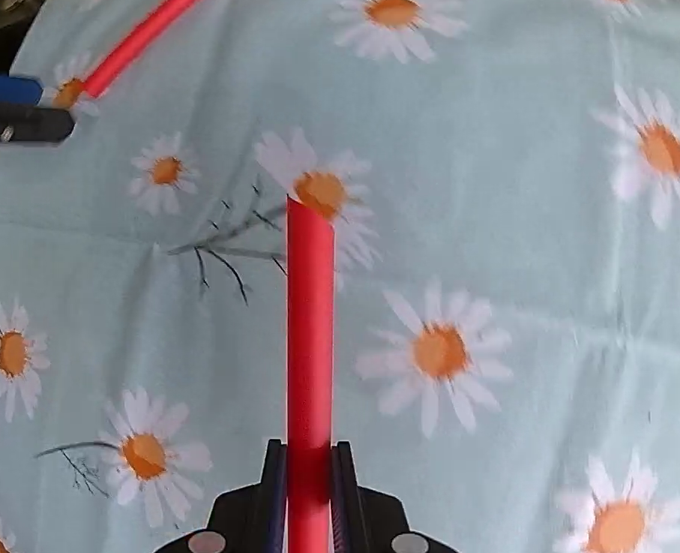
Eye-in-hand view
> Find the real distance, not the image one, between the daisy tablecloth located at [534, 184] and the point at [430, 421]. Use metres.
about 0.097 m
> Looking at this photo, what's the depth of the daisy tablecloth located at [534, 184], in metres?
about 0.162 m
> Tell me the distance from the viewpoint to the point at [408, 287]. Use metres.
about 0.166 m
